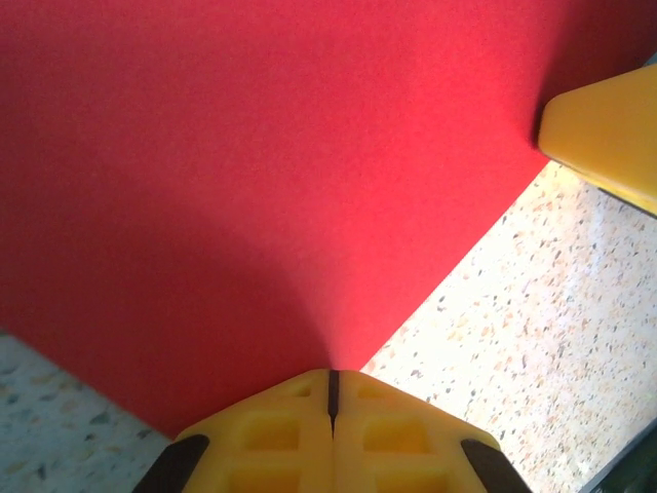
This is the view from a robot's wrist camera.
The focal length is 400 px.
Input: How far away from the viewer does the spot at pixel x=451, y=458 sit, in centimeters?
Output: 5.8 centimeters.
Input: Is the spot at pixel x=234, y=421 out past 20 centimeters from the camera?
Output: No.
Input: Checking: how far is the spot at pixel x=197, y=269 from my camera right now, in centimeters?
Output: 7.1 centimeters.
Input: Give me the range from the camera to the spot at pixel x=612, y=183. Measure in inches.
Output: 3.8 inches.
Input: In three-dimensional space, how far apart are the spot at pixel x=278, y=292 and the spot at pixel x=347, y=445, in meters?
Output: 0.032 meters.
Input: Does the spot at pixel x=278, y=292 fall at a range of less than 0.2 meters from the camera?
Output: Yes.
